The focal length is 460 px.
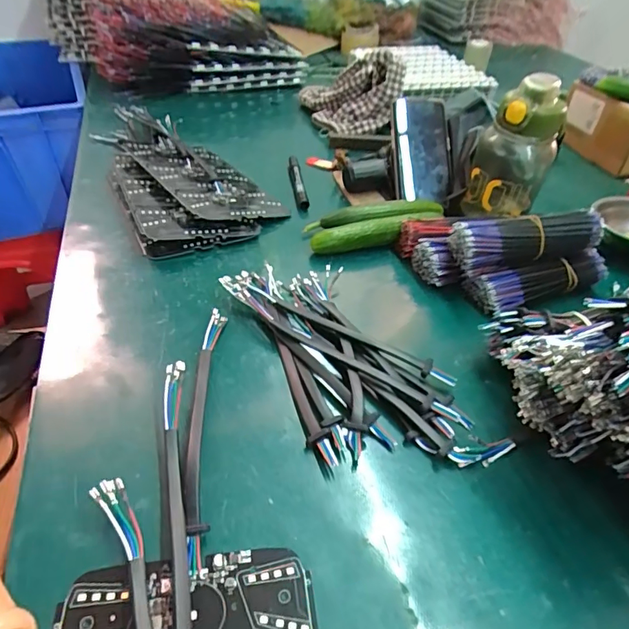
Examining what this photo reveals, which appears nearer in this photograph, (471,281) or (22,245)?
(471,281)

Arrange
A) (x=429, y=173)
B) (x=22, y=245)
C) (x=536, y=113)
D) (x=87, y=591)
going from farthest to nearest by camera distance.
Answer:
(x=22, y=245)
(x=429, y=173)
(x=536, y=113)
(x=87, y=591)

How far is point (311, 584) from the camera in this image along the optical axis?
0.882 feet

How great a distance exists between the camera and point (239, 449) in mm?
329

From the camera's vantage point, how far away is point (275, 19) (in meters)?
1.178

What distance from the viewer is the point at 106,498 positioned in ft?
0.904

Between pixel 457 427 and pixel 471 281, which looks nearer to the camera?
pixel 457 427

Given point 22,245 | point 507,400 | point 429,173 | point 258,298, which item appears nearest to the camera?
point 507,400

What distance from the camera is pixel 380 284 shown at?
539 millimetres

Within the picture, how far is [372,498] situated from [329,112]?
0.704m

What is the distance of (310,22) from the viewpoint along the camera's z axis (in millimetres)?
1167

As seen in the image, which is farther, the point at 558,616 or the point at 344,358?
the point at 344,358

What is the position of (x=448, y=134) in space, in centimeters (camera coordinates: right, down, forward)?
(18.3, -24.6, 63.1)

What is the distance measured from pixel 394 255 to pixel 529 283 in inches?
5.77

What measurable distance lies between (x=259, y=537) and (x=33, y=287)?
1.352 meters

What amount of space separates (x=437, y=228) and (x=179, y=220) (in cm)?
29.1

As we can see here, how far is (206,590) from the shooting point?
262 mm

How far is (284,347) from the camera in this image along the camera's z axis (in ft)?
1.329

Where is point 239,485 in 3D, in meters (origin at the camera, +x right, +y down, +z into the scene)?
(-0.050, 0.115, 0.310)

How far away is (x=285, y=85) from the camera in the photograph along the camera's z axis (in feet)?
3.243

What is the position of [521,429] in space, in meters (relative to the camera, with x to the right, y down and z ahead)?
(0.164, 0.091, 0.366)

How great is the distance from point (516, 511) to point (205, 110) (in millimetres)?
891

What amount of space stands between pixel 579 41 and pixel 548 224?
1.367m
